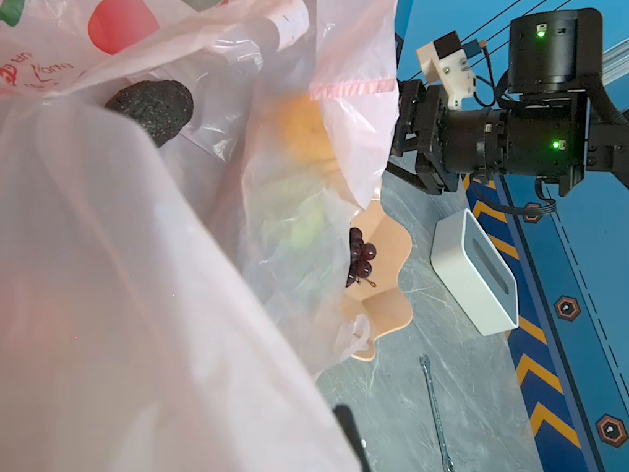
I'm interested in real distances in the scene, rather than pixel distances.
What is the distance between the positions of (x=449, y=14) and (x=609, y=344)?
62.7 centimetres

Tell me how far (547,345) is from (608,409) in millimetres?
131

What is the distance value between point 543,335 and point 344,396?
56.5 cm

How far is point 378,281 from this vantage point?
51.3 centimetres

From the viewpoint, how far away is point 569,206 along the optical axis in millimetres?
835

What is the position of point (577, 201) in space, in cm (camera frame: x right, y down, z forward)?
(54.3, -6.9, 82.8)

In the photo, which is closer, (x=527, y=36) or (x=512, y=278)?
(x=527, y=36)

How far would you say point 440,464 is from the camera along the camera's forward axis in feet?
1.732

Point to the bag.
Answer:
[9,279]

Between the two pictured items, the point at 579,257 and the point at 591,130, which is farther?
the point at 579,257

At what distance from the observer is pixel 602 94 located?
1.000ft

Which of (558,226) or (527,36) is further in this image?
(558,226)

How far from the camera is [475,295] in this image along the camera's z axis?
2.254 feet

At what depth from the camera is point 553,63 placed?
1.023 ft

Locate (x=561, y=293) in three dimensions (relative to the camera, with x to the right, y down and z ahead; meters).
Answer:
(0.490, 0.103, 0.815)

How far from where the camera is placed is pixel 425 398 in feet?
1.814

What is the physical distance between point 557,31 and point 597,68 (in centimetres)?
4.2

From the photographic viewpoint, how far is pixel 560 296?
817 millimetres
